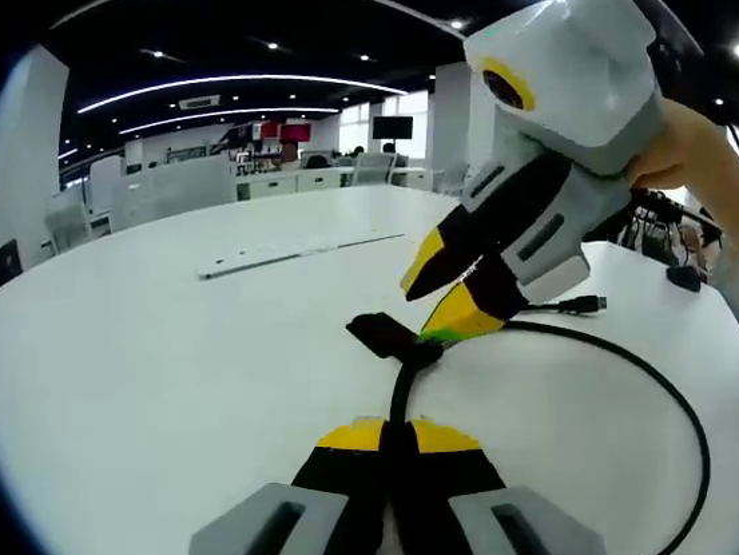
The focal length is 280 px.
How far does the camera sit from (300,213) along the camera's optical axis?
58.4 centimetres

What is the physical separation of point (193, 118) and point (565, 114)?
7.358m

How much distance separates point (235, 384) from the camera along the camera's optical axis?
5.67 inches

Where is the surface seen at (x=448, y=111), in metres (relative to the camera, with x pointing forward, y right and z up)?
(3.681, 1.157, 2.551)

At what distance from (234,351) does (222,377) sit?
0.088 feet

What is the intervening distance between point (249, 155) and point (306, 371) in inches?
209.40

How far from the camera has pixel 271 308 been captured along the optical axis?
8.83 inches

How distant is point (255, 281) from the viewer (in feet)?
0.893

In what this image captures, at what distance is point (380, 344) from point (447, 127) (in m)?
4.440

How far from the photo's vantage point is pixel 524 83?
68 millimetres

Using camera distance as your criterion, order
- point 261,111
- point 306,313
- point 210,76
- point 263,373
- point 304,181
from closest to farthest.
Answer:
point 263,373 < point 306,313 < point 304,181 < point 210,76 < point 261,111

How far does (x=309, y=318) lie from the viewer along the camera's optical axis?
21.2cm

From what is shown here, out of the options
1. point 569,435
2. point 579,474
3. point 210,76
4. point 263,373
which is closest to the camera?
point 579,474

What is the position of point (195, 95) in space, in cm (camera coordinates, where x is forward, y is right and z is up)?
(406.5, -362.0, 369.3)

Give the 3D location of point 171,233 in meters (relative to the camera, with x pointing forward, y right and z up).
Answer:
(0.482, -0.416, 0.094)

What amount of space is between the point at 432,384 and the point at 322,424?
6.4cm

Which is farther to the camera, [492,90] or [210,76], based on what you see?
[210,76]

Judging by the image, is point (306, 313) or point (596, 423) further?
point (306, 313)

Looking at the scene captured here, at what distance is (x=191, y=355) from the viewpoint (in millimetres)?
163

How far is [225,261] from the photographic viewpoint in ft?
1.024

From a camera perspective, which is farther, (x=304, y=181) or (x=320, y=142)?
(x=320, y=142)

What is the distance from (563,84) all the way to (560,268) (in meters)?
0.074

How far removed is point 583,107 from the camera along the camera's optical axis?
0.059m
